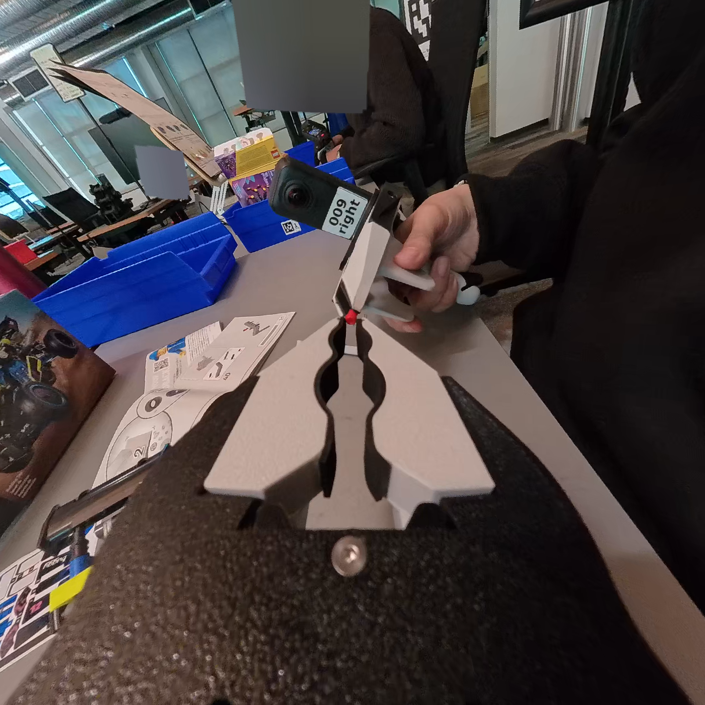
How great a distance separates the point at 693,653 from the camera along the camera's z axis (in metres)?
0.11

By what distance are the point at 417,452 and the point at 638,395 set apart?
0.15 metres

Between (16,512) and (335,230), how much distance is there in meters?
0.39

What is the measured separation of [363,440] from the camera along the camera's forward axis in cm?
22.0

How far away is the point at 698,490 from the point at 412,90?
3.295 feet

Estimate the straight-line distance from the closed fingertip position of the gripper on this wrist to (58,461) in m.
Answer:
0.38

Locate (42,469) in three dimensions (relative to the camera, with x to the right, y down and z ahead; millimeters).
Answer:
(-311, 117, 297)

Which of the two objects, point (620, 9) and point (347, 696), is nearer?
point (347, 696)

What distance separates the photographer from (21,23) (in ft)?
12.51

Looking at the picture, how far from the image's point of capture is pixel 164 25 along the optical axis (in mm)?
4775

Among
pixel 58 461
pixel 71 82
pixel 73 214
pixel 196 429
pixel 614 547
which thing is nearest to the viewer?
pixel 196 429

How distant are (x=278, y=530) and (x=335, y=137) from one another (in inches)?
46.74

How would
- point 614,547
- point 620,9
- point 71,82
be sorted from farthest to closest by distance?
point 71,82 > point 620,9 > point 614,547

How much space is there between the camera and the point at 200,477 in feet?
0.22

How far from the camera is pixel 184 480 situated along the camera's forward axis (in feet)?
0.22

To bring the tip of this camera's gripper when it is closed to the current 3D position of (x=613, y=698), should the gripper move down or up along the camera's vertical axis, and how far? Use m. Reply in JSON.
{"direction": "down", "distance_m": 0.058}

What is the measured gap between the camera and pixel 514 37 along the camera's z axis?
2.75 m

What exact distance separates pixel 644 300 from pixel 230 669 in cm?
21.7

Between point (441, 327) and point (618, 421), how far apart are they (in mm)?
150

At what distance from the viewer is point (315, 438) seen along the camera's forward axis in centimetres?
7.6

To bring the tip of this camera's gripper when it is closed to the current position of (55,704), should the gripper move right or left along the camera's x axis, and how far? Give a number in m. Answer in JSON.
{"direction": "left", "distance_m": 0.039}

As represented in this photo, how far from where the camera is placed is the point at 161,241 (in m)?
0.61

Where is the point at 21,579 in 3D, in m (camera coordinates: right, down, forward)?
(-0.249, 0.171, 0.222)

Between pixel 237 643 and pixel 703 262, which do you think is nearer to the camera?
pixel 237 643

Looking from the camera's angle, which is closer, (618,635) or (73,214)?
(618,635)

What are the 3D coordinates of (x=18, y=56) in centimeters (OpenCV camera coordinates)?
(-481.6, -427.0, 426.5)

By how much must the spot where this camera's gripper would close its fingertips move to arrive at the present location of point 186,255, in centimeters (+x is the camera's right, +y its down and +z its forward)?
(-34.9, -18.9, 46.8)
